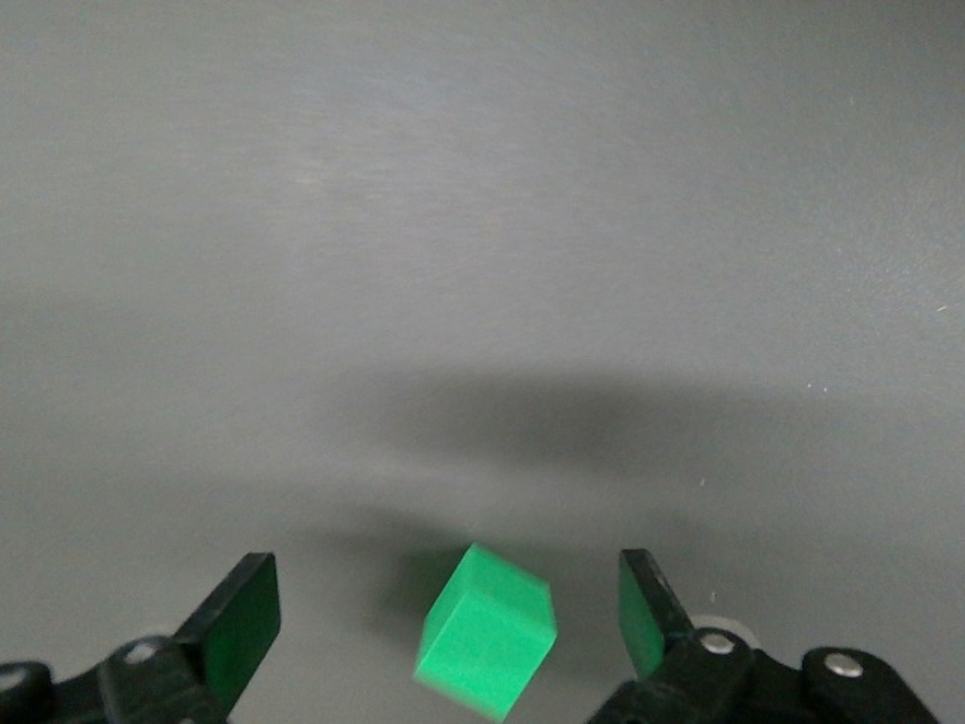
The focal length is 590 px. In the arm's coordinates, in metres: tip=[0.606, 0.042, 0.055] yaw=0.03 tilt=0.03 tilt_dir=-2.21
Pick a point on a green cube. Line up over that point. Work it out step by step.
Green cube: pixel (486, 631)
Spot straight below the gripper: (463, 513)
Gap right in the image ≈ 0.009 m
Gap up in the image ≈ -0.026 m
Image right, in the arm's axes = (cos(yaw), sin(yaw)) = (cos(0.03), sin(0.03)) = (1.000, 0.030)
Image up, in the arm's axes = (-sin(yaw), cos(yaw)) = (-0.030, 1.000)
Move = gap right × image right + gap up × image up = 0.009 × (1.000, 0.030) + (-0.026) × (-0.030, 1.000) = (0.010, -0.026) m
New position = tip + move = (0.606, 0.042) + (0.010, -0.026) = (0.616, 0.016) m
Length of the move = √(0.010² + (-0.026)²) = 0.028 m
Lined up before the move (within 0.02 m)? 0.028 ≥ 0.02, so no
